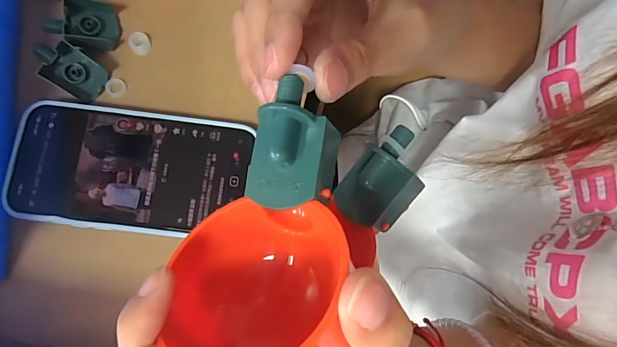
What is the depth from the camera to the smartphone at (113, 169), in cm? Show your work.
Edges: (10, 158), (244, 185)
Physical span across the line of sight ≈ 14.7 cm
Apparent span = √((244 - 10)² + (185 - 158)²) = 236 px
Focal length ≈ 370 px
Distance from the camera = focal length · physical span / apparent span = 370 · 14.7 / 236 = 23.0 cm
